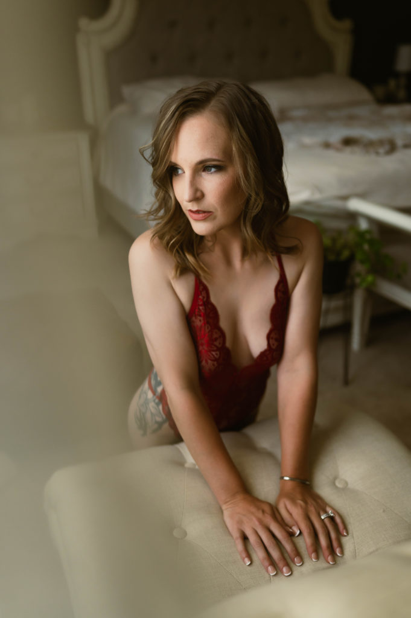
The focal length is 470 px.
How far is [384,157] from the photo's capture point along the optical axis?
1570 mm

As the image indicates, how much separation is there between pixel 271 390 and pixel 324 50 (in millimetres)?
2321

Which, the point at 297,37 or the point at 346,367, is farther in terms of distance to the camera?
the point at 297,37

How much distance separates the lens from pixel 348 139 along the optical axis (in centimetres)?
173

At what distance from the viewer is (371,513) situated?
0.54 metres

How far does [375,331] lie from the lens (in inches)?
66.1

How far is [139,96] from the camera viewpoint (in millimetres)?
2070

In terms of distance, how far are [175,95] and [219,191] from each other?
0.36 ft

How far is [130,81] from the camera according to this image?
2219 mm

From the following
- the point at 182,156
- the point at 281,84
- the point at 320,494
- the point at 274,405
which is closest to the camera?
the point at 182,156

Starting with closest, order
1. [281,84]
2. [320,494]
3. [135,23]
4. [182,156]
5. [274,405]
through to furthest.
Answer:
[182,156]
[320,494]
[274,405]
[135,23]
[281,84]

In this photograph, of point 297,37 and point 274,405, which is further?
point 297,37

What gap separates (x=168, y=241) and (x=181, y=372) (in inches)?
6.6

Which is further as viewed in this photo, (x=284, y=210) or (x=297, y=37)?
(x=297, y=37)

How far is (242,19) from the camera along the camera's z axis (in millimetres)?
2367

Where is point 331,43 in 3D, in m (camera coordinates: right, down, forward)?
(0.74, -1.56, 2.75)

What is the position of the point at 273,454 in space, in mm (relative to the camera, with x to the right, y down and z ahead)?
(95, 202, 652)

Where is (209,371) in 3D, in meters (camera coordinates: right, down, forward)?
(0.01, 0.09, 0.65)

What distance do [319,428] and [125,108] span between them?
5.69 feet

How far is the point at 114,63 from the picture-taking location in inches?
82.3

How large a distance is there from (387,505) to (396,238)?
1152 millimetres

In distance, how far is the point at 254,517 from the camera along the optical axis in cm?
51

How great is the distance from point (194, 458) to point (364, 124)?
1848 millimetres
